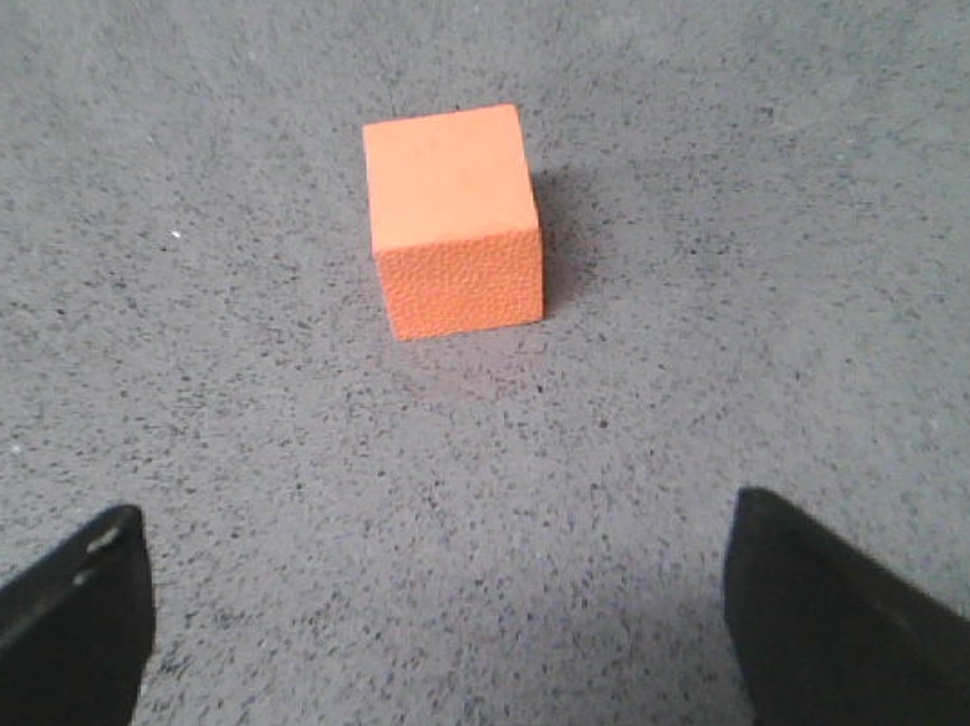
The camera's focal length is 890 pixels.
Input: would 11 cm of forward travel leave the gripper short of the orange cube
Output: yes
Input: vertical offset, wrist-cam image, gripper line to the orange cube
Output: 0.4 cm up
